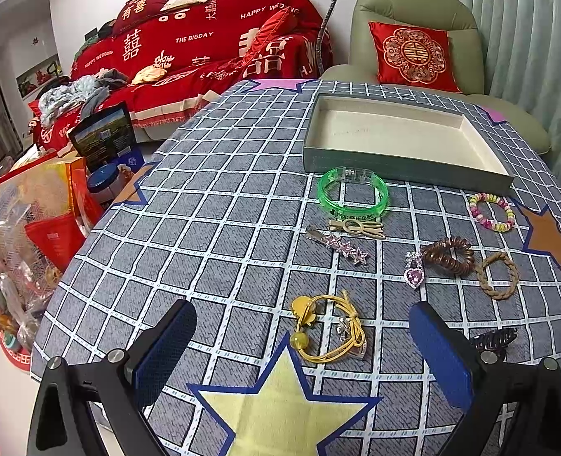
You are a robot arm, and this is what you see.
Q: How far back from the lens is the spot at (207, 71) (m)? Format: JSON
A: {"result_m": 1.092}
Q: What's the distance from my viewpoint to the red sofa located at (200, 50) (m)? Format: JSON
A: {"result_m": 1.375}
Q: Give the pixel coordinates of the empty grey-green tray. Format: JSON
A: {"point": [402, 172]}
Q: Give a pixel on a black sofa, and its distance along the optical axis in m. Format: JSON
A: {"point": null, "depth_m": null}
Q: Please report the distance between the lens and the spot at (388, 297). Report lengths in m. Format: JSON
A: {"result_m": 0.189}
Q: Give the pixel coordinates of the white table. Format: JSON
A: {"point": null}
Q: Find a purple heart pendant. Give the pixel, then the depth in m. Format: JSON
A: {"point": [414, 275], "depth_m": 0.192}
